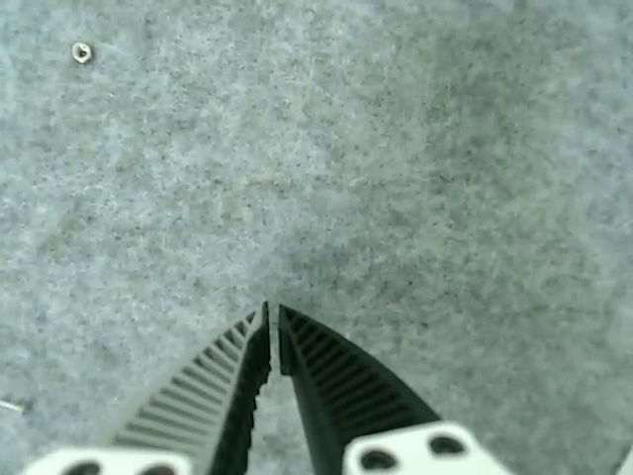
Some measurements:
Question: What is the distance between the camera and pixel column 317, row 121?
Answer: 5.5 inches.

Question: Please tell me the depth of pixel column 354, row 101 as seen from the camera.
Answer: 5.5 inches.

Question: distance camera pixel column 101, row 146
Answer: 5.3 inches.

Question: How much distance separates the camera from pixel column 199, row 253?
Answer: 5.4 inches.

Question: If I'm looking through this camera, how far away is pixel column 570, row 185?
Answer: 5.8 inches.

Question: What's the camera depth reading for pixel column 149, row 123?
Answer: 5.3 inches.

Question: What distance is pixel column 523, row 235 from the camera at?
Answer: 5.8 inches.

